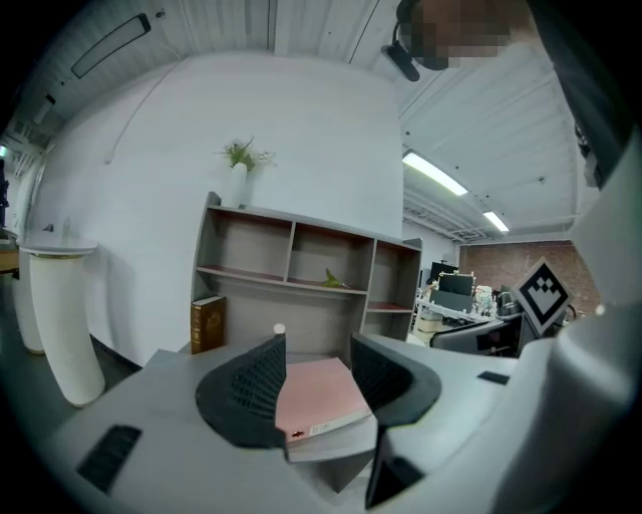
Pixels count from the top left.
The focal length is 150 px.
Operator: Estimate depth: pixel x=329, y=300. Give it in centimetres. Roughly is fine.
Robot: Pixel x=329, y=300 lies at roughly 65 centimetres from the camera.
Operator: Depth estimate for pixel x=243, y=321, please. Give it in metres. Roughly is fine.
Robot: Relative to the camera, pixel x=243, y=321 sits at a depth of 0.57 metres.
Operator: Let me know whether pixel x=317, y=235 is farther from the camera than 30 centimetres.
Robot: Yes.
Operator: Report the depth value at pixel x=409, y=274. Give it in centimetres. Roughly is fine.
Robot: The z-distance from the camera to pixel x=409, y=274 is 64 centimetres.
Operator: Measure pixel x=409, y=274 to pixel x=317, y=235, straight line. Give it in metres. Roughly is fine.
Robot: Between pixel x=409, y=274 and pixel x=317, y=235, the distance is 0.46 metres.
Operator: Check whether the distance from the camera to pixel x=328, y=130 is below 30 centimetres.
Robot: No.
